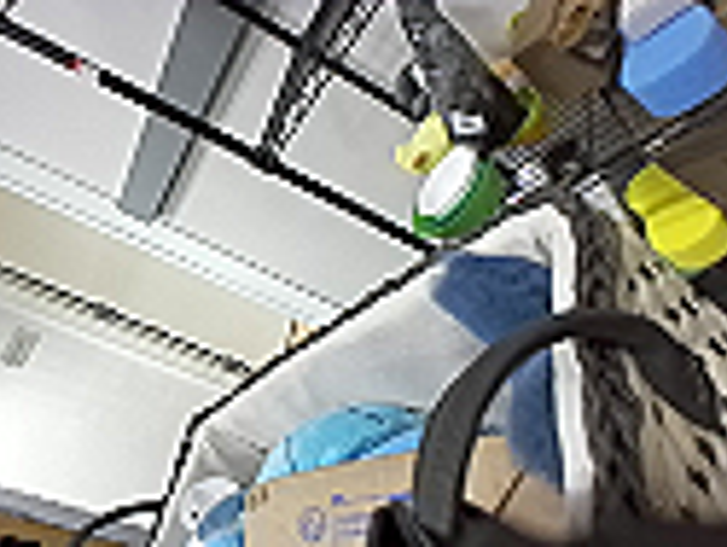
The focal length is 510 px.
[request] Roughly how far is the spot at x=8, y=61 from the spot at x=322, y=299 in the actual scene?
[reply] 1.19 m
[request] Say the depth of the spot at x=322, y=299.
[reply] 1.92 m
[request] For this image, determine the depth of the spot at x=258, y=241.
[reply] 1.69 m
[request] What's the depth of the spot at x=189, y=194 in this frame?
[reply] 1.54 m
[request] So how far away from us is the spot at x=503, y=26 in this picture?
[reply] 0.98 m
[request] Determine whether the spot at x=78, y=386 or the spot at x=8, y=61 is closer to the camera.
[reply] the spot at x=8, y=61
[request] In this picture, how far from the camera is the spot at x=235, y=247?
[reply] 1.73 m
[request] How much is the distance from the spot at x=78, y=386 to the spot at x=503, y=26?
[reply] 2.51 m
